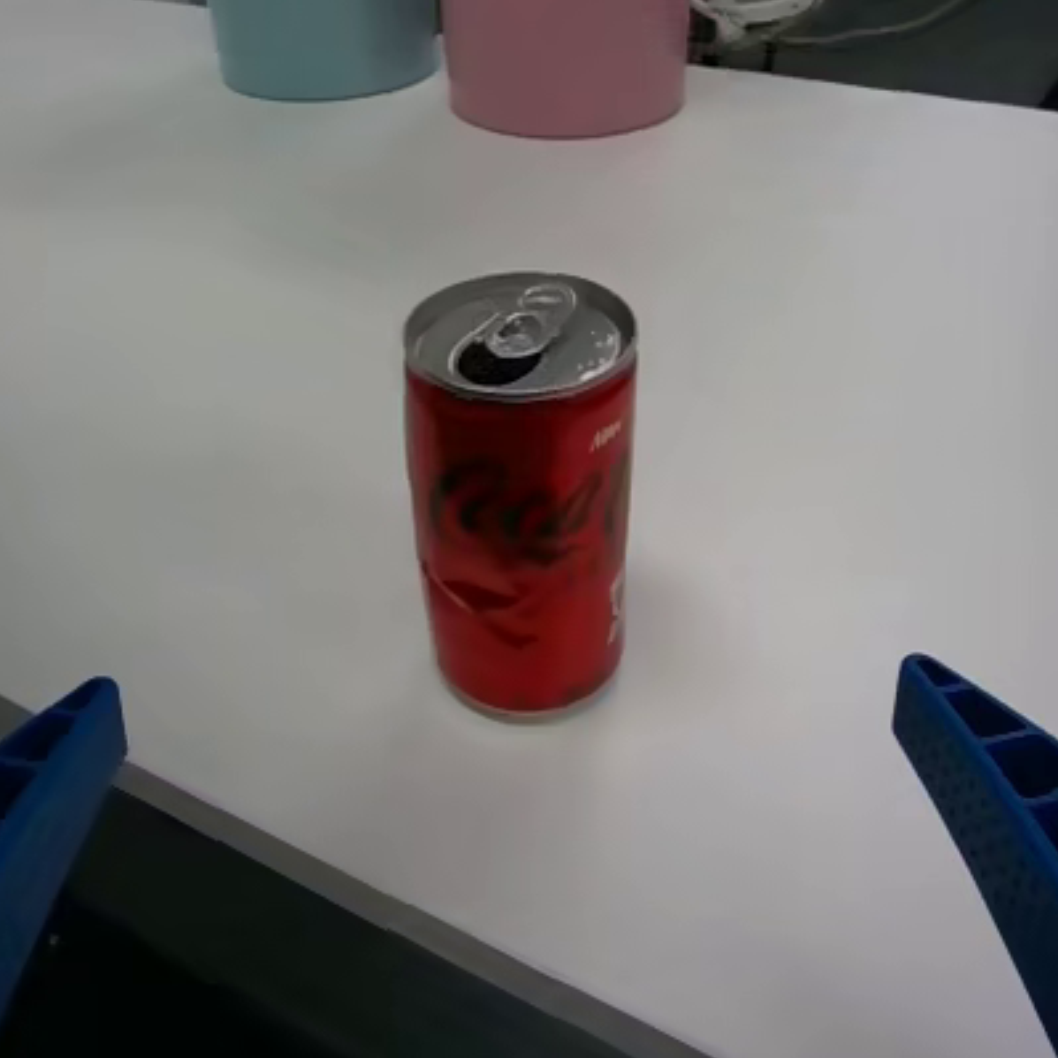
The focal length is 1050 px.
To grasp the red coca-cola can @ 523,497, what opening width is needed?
~5.0 cm.
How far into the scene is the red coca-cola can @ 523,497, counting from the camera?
~22.4 cm.
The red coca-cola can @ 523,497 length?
~11.2 cm.
